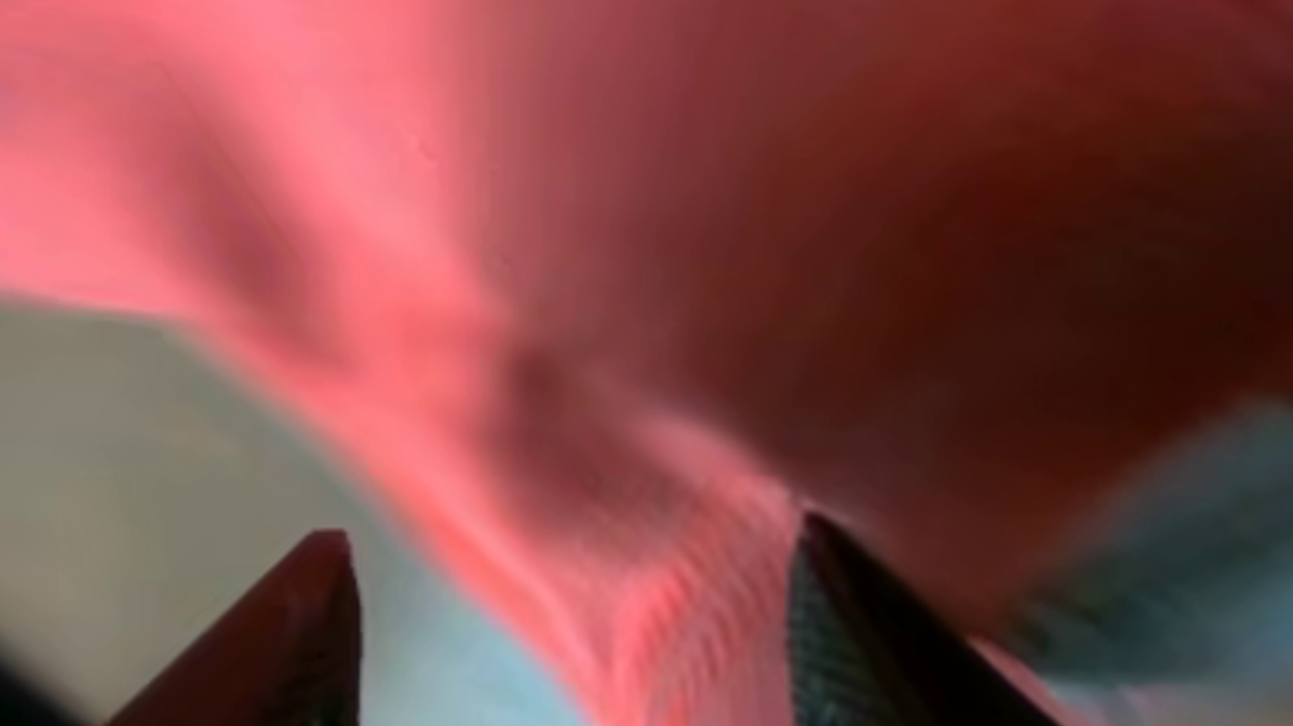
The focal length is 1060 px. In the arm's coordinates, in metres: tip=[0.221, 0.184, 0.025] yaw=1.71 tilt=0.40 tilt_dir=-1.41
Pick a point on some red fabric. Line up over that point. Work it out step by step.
Red fabric: pixel (776, 79)
Spot straight below the gripper: (698, 383)
Gap right in the image ≈ 0.006 m
Gap up in the image ≈ 0.038 m
Image right, in the arm's axes = (cos(yaw), sin(yaw)) = (cos(1.71), sin(1.71)) = (-0.139, 0.990)
Image up, in the arm's axes = (-sin(yaw), cos(yaw)) = (-0.990, -0.139)
Move = gap right × image right + gap up × image up = 0.006 × (-0.139, 0.990) + 0.038 × (-0.990, -0.139) = (-0.038, 0.001) m
Target = tip + move = (0.221, 0.184) + (-0.038, 0.001) = (0.183, 0.185) m
Length of the move = √((-0.038)² + 0.001²) = 0.038 m
Lined up to begin with (within 0.02 m)? 0.038 ≥ 0.02, so no
